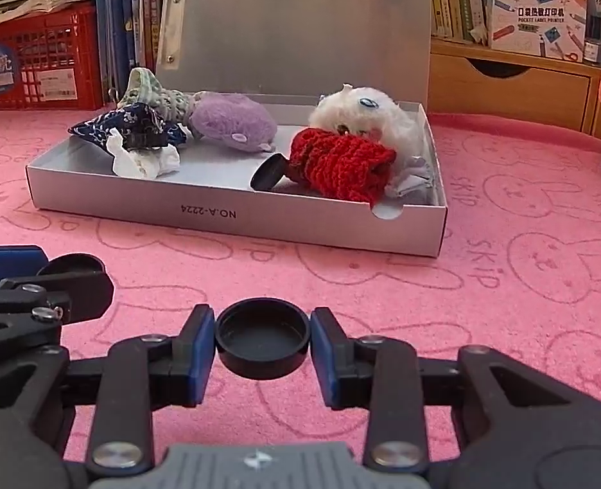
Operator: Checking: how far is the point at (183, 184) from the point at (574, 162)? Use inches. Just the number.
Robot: 15.1
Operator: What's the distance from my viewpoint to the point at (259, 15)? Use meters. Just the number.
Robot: 0.493
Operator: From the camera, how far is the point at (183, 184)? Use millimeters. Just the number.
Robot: 287
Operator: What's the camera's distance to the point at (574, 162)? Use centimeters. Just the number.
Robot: 42.8
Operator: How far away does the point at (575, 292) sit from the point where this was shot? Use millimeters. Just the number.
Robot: 256
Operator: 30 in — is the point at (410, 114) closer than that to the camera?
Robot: yep
